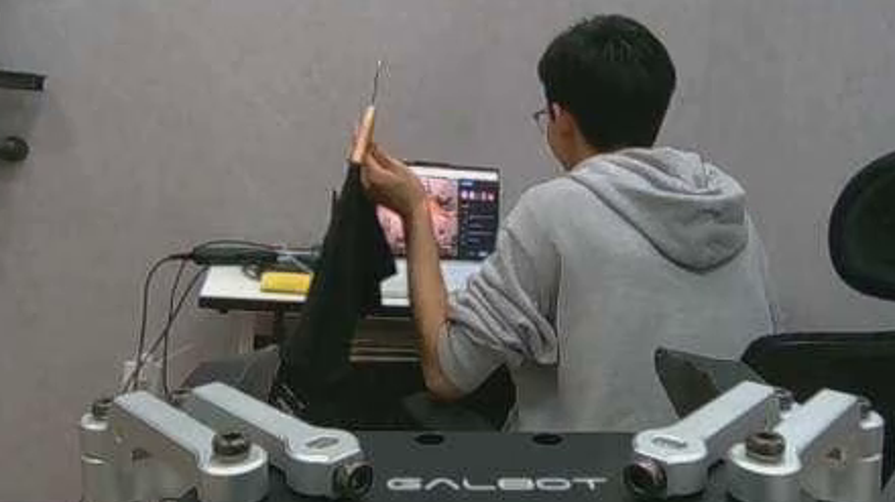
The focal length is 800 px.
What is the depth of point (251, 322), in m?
1.747
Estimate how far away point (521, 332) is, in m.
1.035
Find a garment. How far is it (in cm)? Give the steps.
Location: (627, 257)
Endpoints: (514, 384), (735, 183)
Span in pixels = sqrt((735 - 514)^2 + (384 - 183)^2) = 299 px
Actual span: about 40.2 cm
Depth = focal length * actual span / span in pixels = 800 * 40.2 / 299 = 107.6 cm
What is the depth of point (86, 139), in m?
1.909
